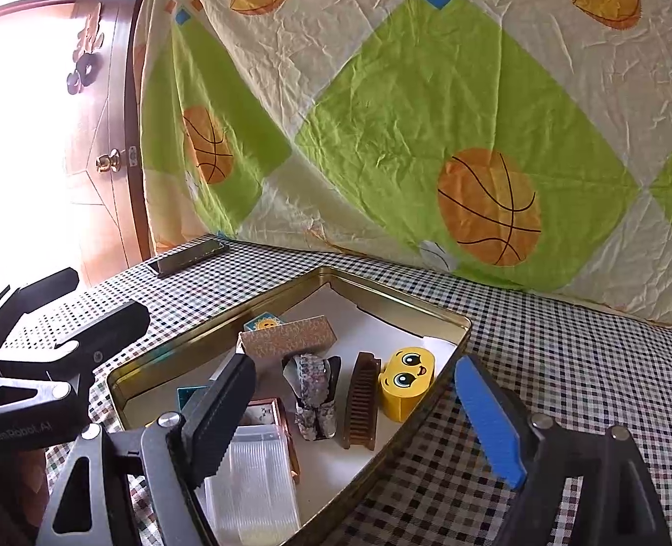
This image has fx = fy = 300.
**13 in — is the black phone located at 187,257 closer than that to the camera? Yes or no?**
No

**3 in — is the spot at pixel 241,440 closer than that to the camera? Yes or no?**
No

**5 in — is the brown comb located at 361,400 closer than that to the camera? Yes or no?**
No

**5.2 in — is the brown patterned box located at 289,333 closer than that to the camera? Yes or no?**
No

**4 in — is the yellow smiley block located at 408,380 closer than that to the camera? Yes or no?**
No

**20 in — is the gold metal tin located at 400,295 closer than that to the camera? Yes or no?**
Yes

